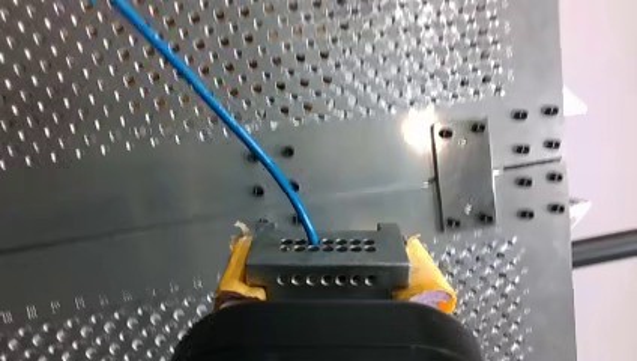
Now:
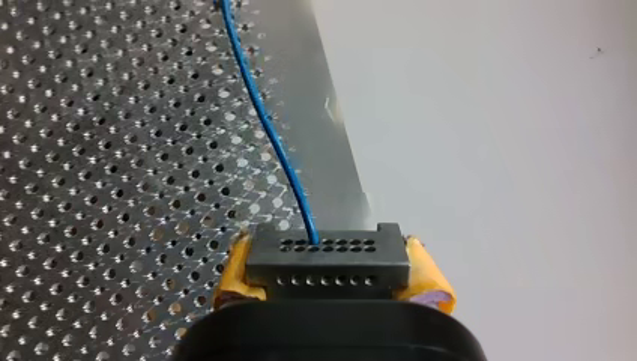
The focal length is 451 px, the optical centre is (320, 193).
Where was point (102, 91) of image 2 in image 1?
out of view
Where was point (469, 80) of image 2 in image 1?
out of view
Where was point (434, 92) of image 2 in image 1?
out of view
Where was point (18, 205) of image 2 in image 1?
out of view
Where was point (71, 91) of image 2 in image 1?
out of view
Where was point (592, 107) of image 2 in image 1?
out of view
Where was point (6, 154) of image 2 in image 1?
out of view
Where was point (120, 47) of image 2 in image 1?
out of view
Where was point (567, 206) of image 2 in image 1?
out of view
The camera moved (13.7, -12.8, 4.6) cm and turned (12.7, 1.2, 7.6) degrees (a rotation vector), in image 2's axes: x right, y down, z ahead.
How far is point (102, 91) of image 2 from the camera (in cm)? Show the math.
Match in image 1: out of view, so can't triangulate
Depth ≈ 36.3 cm
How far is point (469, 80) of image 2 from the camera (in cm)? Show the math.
Match in image 1: out of view, so can't triangulate
Depth ≈ 42.2 cm
